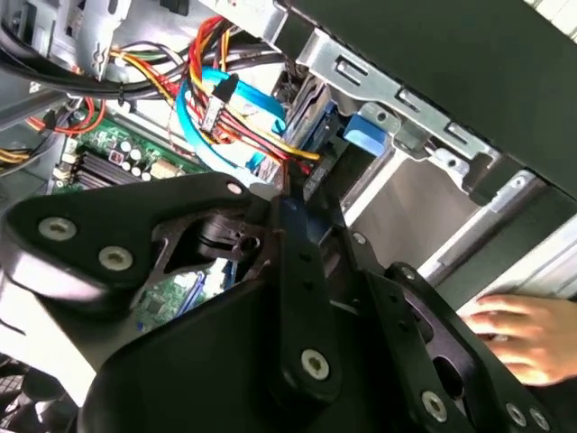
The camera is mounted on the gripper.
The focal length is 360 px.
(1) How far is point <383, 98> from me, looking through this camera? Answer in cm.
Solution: Around 12.2 cm
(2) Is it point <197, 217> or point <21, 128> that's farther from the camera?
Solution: Point <21, 128>
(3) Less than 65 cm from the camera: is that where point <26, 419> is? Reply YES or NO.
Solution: YES
